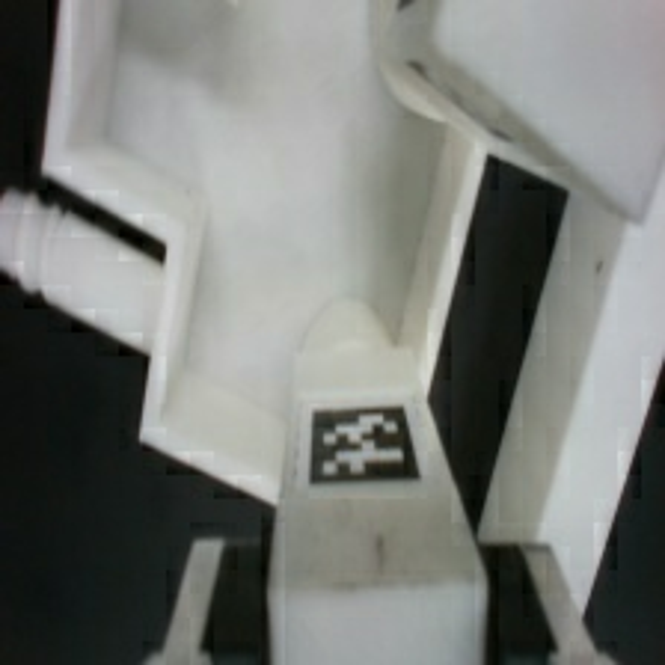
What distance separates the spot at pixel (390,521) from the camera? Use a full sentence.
The spot at pixel (390,521) lies at roughly 6.9 cm from the camera.

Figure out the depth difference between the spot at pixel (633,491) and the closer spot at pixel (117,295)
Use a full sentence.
Relative to the camera, the spot at pixel (633,491) is deeper than the spot at pixel (117,295) by 3.6 cm.

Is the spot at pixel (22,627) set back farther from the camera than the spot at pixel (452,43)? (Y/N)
Y

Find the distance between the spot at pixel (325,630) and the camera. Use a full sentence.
The camera is separated from the spot at pixel (325,630) by 6.3 cm.

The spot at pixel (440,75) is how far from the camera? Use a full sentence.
The z-distance from the camera to the spot at pixel (440,75) is 6.9 cm.

